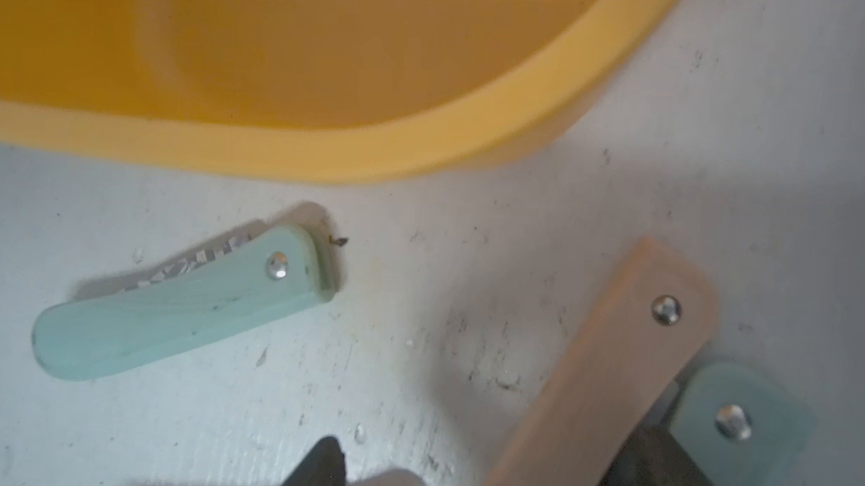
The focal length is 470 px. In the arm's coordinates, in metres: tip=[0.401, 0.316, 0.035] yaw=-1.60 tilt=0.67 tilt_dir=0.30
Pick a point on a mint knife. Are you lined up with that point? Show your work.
Mint knife: pixel (737, 426)
Where the gripper would land if lowered vertically: (479, 434)
Offset right in the picture: about 0.052 m
Offset up in the picture: about 0.007 m
Picture right, in the arm's axes = (cos(yaw), sin(yaw)) = (cos(-1.60), sin(-1.60)) = (-0.029, -1.000)
Picture up, in the arm's axes = (-sin(yaw), cos(yaw)) = (1.000, -0.029)
Move = offset right * picture right + offset up * picture up = 0.052 * (-0.029, -1.000) + 0.007 * (1.000, -0.029) = (0.005, -0.052) m
Target = tip + move = (0.401, 0.316) + (0.005, -0.052) = (0.406, 0.264) m
Distance to move = sqrt(0.005^2 + (-0.052)^2) = 0.052 m
Lined up (within 0.02 m)? 0.052 >= 0.02, so no
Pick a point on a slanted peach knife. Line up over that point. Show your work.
Slanted peach knife: pixel (576, 412)
Where the gripper would land if lowered vertically: (479, 434)
Offset right in the picture: about 0.021 m
Offset up in the picture: about 0.008 m
Picture right, in the arm's axes = (cos(yaw), sin(yaw)) = (cos(-1.60), sin(-1.60)) = (-0.029, -1.000)
Picture up, in the arm's axes = (-sin(yaw), cos(yaw)) = (1.000, -0.029)
Move = offset right * picture right + offset up * picture up = 0.021 * (-0.029, -1.000) + 0.008 * (1.000, -0.029) = (0.007, -0.021) m
Target = tip + move = (0.401, 0.316) + (0.007, -0.021) = (0.408, 0.295) m
Distance to move = sqrt(0.007^2 + (-0.021)^2) = 0.022 m
Lined up before moving (within 0.02 m)? 0.022 >= 0.02, so no
